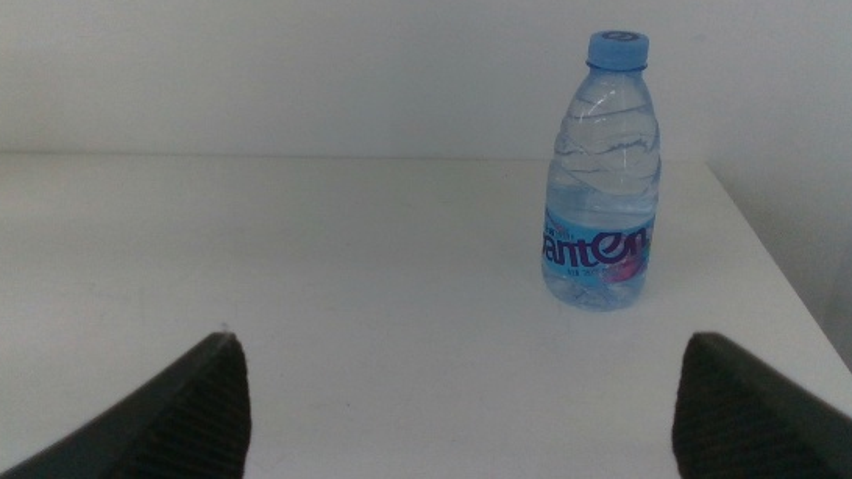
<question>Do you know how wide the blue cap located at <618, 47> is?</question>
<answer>roughly 31 mm</answer>
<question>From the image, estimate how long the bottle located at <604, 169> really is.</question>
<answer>roughly 169 mm</answer>
